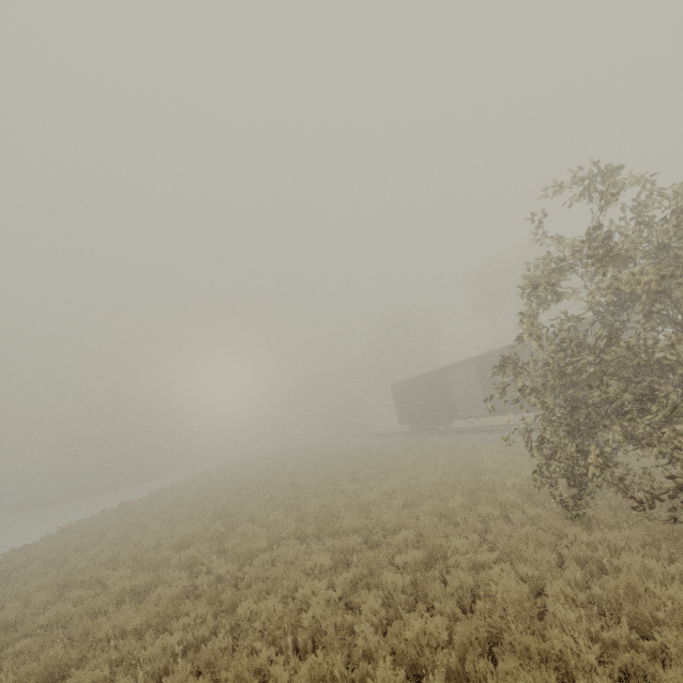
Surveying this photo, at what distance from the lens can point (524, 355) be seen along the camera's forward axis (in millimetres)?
18260

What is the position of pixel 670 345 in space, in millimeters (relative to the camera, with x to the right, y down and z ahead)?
(5775, 80, 6006)

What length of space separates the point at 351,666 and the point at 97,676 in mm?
4096

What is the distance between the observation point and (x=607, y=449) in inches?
260

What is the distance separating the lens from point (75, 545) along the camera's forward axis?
51.4ft

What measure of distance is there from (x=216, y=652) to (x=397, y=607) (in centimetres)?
321

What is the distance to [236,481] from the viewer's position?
87.7 feet

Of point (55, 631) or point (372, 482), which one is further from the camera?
point (372, 482)

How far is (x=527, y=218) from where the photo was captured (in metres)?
8.59

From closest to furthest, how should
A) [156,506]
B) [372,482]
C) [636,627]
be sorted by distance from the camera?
[636,627], [372,482], [156,506]

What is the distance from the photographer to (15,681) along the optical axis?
236 inches

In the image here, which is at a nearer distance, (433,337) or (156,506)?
(156,506)

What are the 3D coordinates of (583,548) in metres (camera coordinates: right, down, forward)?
(4.66, 3.99, 6.57)

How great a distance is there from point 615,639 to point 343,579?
475 centimetres

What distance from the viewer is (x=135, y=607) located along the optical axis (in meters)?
8.37

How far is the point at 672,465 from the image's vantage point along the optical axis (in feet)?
22.4

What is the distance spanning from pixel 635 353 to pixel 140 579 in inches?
523

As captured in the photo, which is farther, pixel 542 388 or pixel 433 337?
pixel 433 337

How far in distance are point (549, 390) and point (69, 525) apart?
29.4m

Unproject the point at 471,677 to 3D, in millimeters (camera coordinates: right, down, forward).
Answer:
(1657, 4281, 4348)

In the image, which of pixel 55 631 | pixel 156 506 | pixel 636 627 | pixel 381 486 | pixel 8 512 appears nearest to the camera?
pixel 636 627

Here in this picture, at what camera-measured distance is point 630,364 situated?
265 inches
